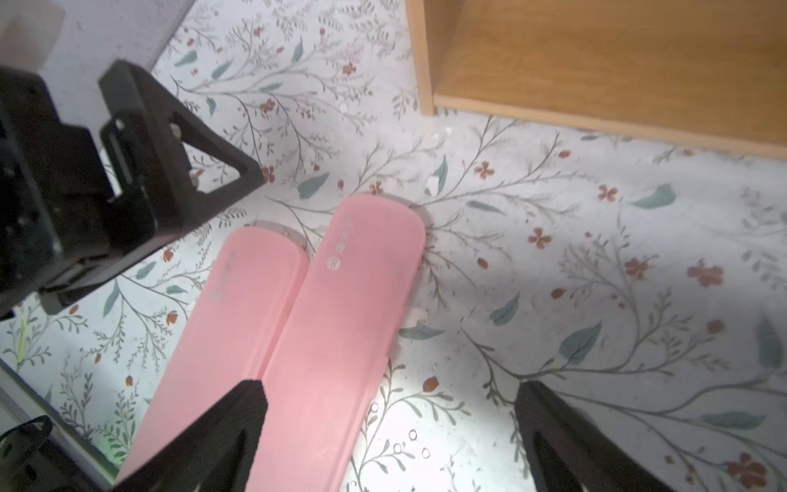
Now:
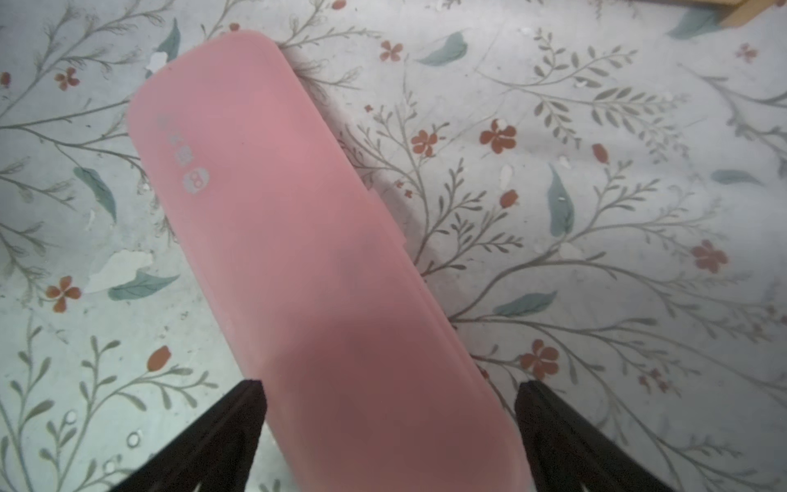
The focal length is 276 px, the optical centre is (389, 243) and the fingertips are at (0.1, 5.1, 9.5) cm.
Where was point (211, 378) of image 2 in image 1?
[466, 407]
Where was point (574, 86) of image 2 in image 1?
[782, 241]
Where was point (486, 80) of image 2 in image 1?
[693, 225]
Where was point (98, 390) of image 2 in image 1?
[391, 394]
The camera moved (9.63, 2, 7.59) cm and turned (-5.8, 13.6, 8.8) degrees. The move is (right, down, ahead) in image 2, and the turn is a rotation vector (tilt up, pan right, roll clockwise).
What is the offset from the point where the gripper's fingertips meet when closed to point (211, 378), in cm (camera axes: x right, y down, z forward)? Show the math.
In image 1: (466, 407)
Lens distortion: small
Corrected for the turn = (466, 407) rotated by (5.8, -13.6, -8.8) degrees = (416, 358)
Shift in x = 416 - 211 = 205 px
Pixels from centre = 416 - 389 = 27 px
Depth = (focal length * move right - pixels from centre * move ahead) / shift = (276 * 9.63 - 27 * 7.59) / 205 = (2657.88 - 204.93) / 205 = 2452.95 / 205 = 12.0 cm
Right of the camera ≈ -7.8 cm
Down from the camera ≈ 5.5 cm
Offset = (right, down, depth) - fingertips = (-7.8, 5.5, 12.0) - (0.1, 5.1, 9.5) = (-7.9, 0.4, 2.5) cm
Would the fingertips close on that exact spot? no
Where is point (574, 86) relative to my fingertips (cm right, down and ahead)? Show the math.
In image 1: (782, 241)
Lens distortion: small, but non-square pixels can throw off triangulation
Depth by eye ≈ 13.9 cm
Right of the camera ≈ 9.3 cm
Down from the camera ≈ -7.4 cm
Offset = (right, down, depth) - fingertips = (9.3, -7.4, 13.9) - (0.1, 5.1, 9.5) = (9.2, -12.5, 4.4) cm
Would the fingertips close on that exact spot? no
